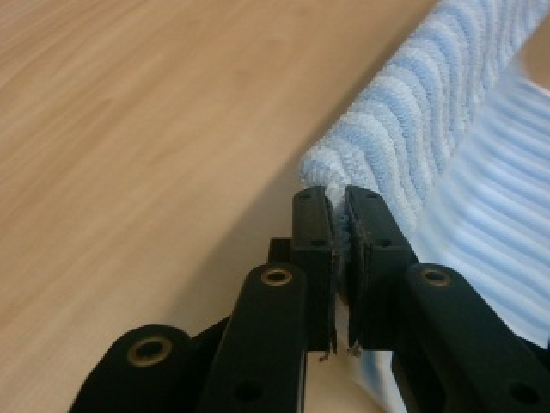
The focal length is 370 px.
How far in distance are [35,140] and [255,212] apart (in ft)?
0.50

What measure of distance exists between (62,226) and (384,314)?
0.20 meters

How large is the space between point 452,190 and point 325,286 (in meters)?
0.19

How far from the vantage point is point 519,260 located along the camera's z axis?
21.4 centimetres

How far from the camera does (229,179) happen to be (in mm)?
238

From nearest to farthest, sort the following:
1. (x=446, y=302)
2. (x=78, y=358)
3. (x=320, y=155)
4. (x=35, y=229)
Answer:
1. (x=446, y=302)
2. (x=320, y=155)
3. (x=78, y=358)
4. (x=35, y=229)

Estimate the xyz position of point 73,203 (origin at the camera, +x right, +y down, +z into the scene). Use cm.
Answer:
(-12.0, -0.2, 23.0)

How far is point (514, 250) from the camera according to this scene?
217 millimetres

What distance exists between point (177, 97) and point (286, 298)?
9.06 inches

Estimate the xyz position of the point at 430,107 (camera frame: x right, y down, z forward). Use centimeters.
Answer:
(7.5, -4.8, 17.5)

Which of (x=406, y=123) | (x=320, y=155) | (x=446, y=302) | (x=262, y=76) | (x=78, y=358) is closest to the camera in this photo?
(x=446, y=302)

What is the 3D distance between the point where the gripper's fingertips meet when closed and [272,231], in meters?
0.11

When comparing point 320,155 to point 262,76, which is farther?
point 262,76

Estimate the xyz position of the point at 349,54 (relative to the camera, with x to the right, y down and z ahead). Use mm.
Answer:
(59, -119, 288)

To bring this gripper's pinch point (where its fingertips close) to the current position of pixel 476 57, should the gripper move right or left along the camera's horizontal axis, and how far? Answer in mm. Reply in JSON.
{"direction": "right", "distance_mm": 95}

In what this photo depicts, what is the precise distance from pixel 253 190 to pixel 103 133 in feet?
0.35

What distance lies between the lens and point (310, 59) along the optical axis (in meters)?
0.28

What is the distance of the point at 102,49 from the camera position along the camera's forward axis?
0.29 m

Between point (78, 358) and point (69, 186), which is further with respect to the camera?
point (69, 186)

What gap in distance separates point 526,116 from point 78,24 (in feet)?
1.15

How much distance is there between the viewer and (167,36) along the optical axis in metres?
0.29

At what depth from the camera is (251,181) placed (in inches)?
9.34

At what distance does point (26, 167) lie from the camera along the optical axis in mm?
242

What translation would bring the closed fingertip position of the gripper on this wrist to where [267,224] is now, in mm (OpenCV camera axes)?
(-21, 3, 111)

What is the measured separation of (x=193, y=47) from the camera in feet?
0.95

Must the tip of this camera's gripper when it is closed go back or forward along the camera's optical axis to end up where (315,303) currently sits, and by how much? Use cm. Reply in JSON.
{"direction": "back", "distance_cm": 3.1}

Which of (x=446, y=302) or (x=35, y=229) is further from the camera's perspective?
(x=35, y=229)
